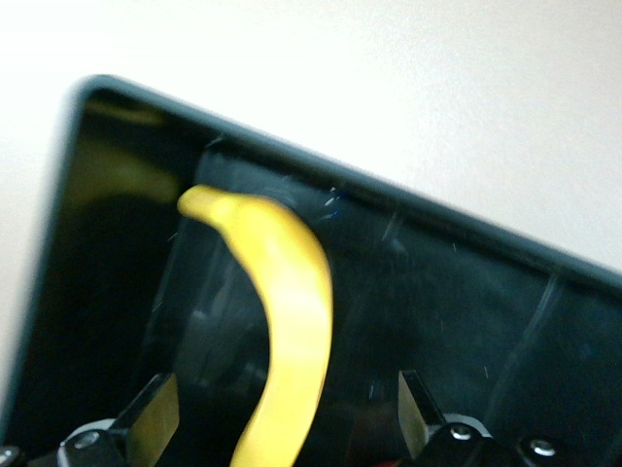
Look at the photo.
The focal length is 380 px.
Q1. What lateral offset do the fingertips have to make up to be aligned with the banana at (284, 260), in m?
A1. left 0.005 meters

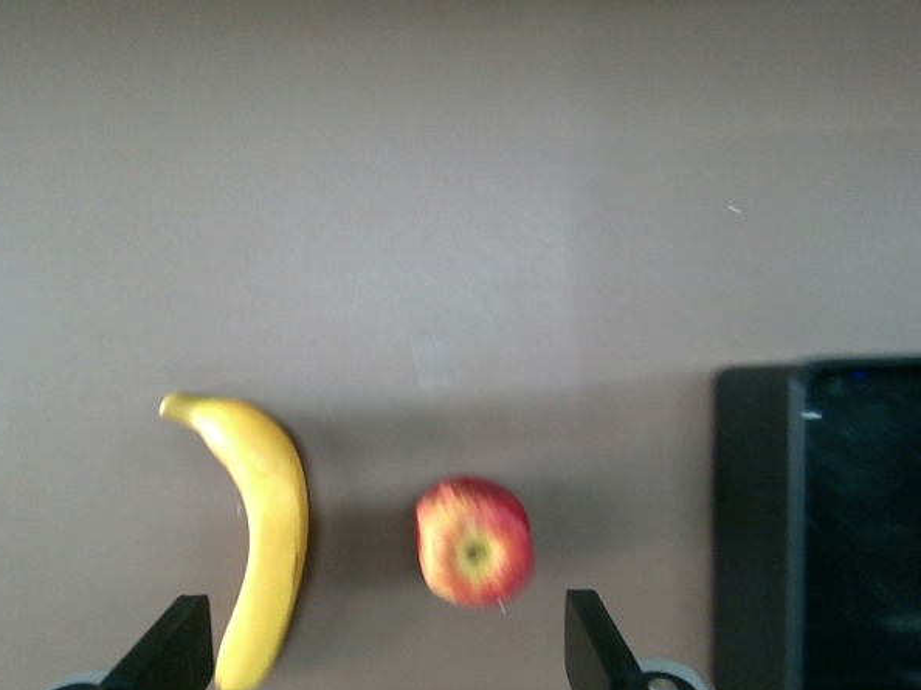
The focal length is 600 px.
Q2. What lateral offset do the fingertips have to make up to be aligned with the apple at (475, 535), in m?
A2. right 0.035 meters

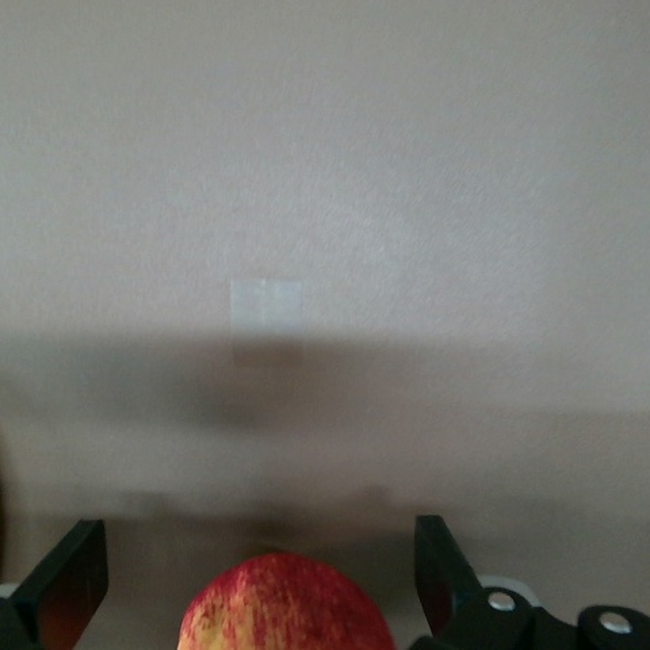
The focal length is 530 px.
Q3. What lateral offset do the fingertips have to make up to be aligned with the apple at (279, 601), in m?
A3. right 0.006 meters

